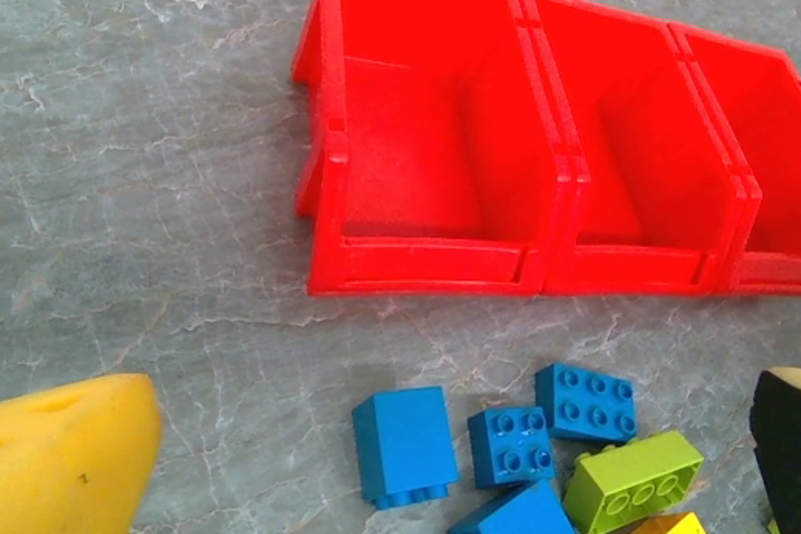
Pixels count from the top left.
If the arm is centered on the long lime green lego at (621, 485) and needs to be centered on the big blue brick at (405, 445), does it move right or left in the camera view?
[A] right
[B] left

[B] left

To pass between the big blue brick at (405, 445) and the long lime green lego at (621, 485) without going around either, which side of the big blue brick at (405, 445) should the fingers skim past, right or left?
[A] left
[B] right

[B] right

